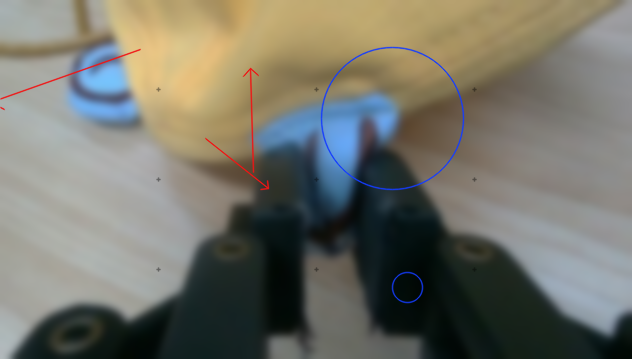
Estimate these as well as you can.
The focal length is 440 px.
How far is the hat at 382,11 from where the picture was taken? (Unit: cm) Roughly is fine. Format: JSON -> {"value_cm": 10}
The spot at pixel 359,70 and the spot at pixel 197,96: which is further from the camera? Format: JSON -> {"value": "spot at pixel 197,96"}
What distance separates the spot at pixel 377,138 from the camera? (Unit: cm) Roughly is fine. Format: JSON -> {"value_cm": 10}
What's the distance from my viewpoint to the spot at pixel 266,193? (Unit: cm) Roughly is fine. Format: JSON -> {"value_cm": 8}
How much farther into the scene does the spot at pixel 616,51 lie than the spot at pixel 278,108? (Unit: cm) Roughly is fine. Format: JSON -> {"value_cm": 10}
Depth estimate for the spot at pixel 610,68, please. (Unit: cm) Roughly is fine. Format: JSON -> {"value_cm": 20}
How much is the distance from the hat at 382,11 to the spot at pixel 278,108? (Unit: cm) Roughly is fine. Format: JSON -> {"value_cm": 3}
